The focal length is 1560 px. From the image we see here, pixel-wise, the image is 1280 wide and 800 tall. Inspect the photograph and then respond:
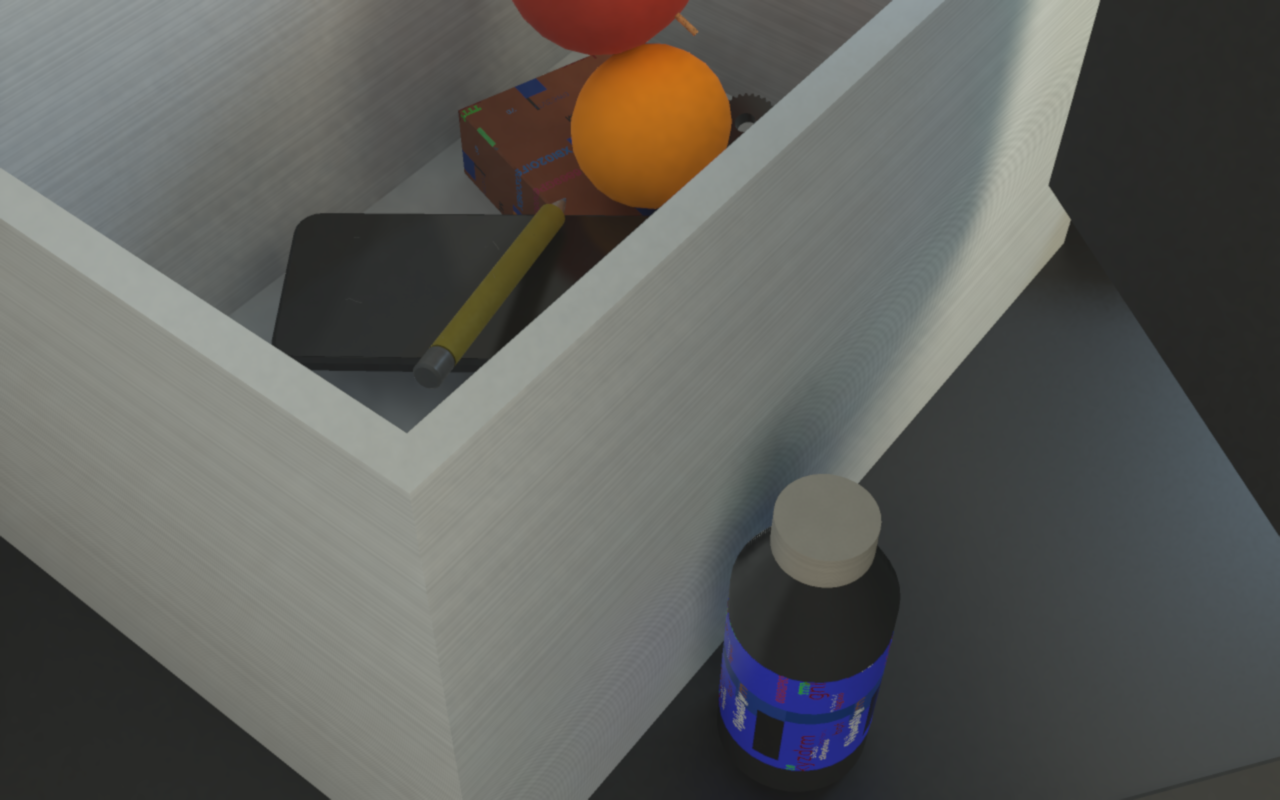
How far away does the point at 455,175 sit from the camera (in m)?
0.696

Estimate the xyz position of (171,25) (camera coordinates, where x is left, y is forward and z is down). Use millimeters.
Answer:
(162, 538, -129)

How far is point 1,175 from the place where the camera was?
1.219 ft

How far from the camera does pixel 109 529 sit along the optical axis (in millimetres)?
471

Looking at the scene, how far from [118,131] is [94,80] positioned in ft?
0.079

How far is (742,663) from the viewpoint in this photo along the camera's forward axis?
0.468 m

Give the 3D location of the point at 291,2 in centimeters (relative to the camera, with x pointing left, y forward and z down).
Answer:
(13.0, 58.0, -14.8)

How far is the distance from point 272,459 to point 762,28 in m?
0.412

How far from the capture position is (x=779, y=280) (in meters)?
0.421

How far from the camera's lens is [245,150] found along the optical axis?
59.9cm

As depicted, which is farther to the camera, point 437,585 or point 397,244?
point 397,244

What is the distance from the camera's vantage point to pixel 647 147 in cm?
58.3

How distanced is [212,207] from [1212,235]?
36.5 centimetres

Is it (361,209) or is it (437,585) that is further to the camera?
(361,209)

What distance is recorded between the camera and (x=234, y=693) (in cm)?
49.9

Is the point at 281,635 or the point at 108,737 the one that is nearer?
the point at 281,635

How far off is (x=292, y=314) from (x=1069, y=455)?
30.3cm

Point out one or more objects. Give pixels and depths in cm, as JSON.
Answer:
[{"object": "pen", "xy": [489, 296], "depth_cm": 55.8}]
